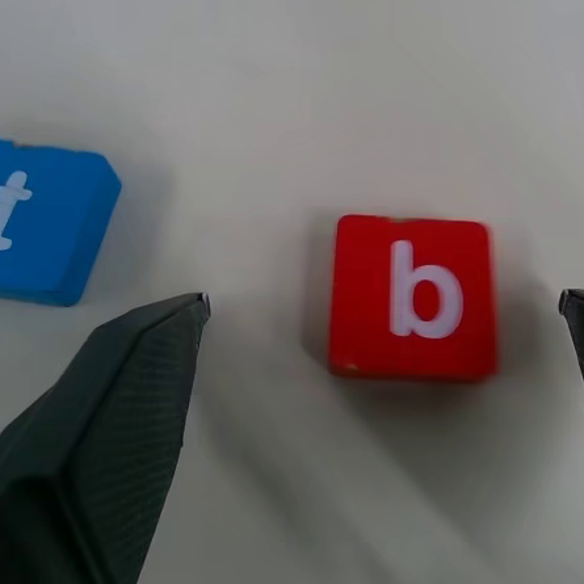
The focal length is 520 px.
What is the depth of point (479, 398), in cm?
10.1
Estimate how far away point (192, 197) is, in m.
0.114
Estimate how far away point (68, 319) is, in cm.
10.3
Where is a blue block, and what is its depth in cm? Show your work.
Position in the image: (29, 206)
Edges: (17, 299), (38, 147)
Size in pixels = √((38 - 17)² + (299 - 147)²) = 153 px
Real size ≈ 3.1 cm
Depth = focal length × real size / size in pixels = 520 × 3.1 / 153 = 10.5 cm
